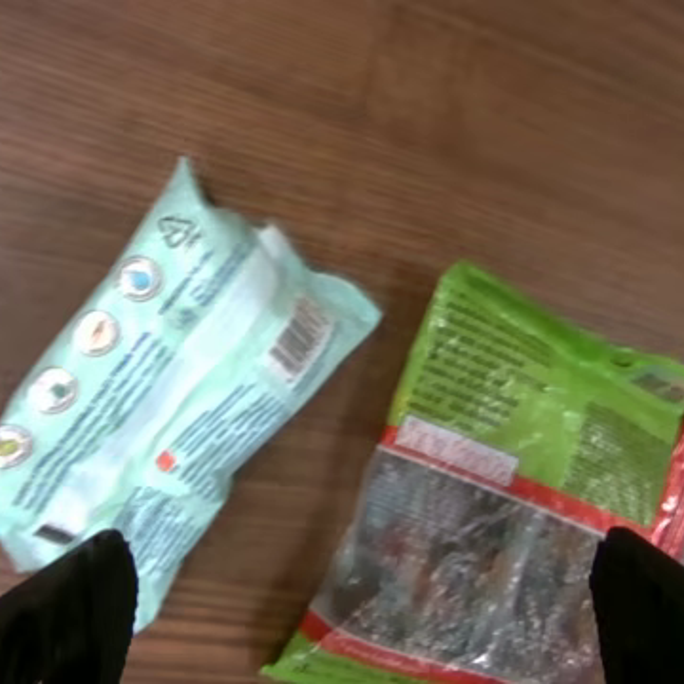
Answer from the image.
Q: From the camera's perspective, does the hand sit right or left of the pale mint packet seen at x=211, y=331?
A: right
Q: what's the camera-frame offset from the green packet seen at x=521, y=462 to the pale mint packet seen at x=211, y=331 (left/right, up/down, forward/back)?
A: 10.2 centimeters left / 4.9 centimeters up / 6.1 centimeters back
